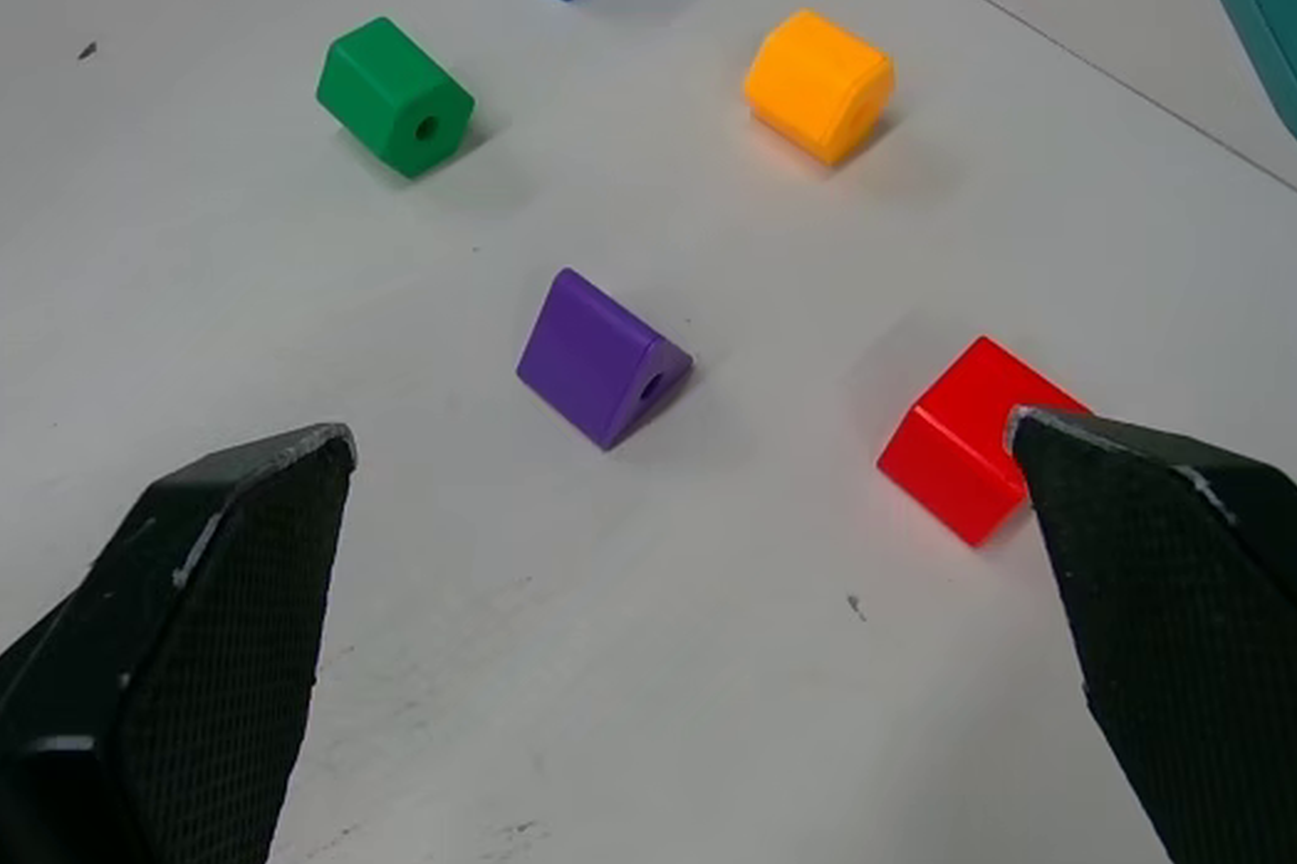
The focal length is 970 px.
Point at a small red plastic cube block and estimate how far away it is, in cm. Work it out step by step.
Position in the image: (946, 456)
Edge pixels: (928, 509), (1028, 367)
Span in pixels = sqrt((1028 - 928)**2 + (509 - 367)**2) = 174 px
True span ~ 3.7 cm
Distance = focal length * true span / span in pixels = 970 * 3.7 / 174 = 20.6 cm
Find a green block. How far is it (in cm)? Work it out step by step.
Position in the image: (397, 100)
Edge pixels: (333, 43), (454, 152)
Span in pixels = sqrt((454 - 333)**2 + (152 - 43)**2) = 163 px
True span ~ 4.1 cm
Distance = focal length * true span / span in pixels = 970 * 4.1 / 163 = 24.4 cm
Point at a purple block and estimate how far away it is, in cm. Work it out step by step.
Position in the image: (600, 365)
Edge pixels: (538, 323), (654, 408)
Span in pixels = sqrt((654 - 538)**2 + (408 - 323)**2) = 144 px
True span ~ 3.3 cm
Distance = focal length * true span / span in pixels = 970 * 3.3 / 144 = 22.2 cm
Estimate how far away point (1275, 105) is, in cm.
29.3
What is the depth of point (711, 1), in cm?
30.9
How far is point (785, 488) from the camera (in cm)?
21.7
